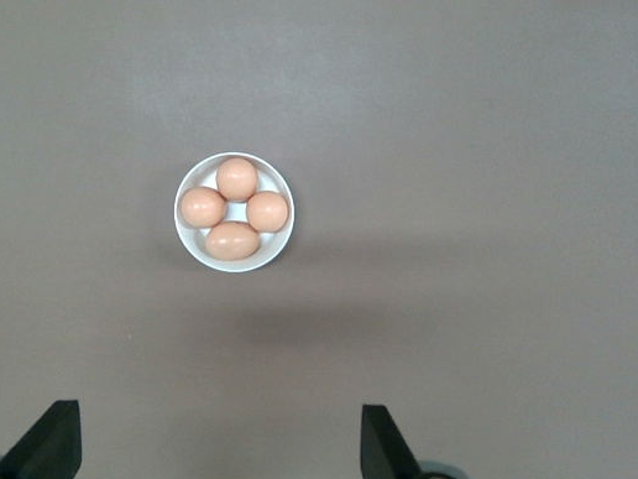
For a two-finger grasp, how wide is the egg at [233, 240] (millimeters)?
Roughly 54 millimeters.
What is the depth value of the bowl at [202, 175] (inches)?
Roughly 19.4 inches.
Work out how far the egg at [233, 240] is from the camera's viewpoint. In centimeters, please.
Roughly 48.4 centimeters.
